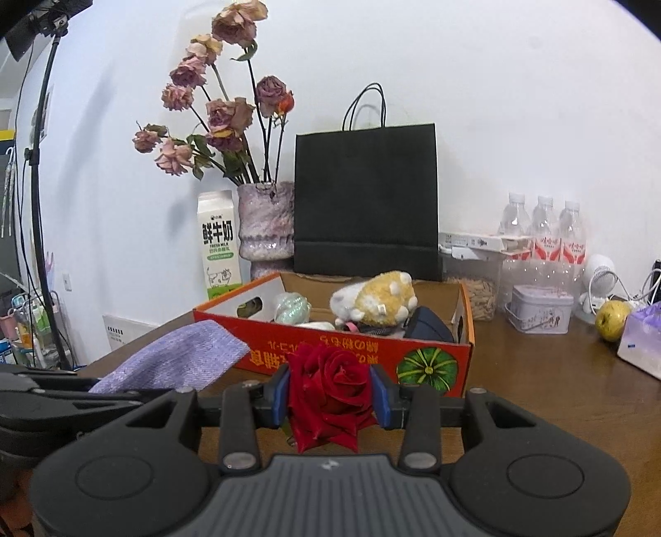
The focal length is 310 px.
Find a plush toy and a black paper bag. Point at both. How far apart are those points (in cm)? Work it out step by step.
Plush toy: pixel (382, 300), depth ≈ 33.4 cm
Black paper bag: pixel (366, 189), depth ≈ 48.7 cm
Offset in the image plane ≈ 18.3 cm
Depth offset = 48.7 − 33.4 = 15.3 cm
Total distance = √(offset in the image plane² + depth offset²) = √(18.3² + 15.3²) = 23.9 cm
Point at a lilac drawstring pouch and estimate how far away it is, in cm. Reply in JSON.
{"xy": [193, 355], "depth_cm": 22.1}
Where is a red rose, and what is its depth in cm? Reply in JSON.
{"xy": [329, 385], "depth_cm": 12.5}
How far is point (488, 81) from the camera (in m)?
0.441
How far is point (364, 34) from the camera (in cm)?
48.3
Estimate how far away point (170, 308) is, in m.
0.875
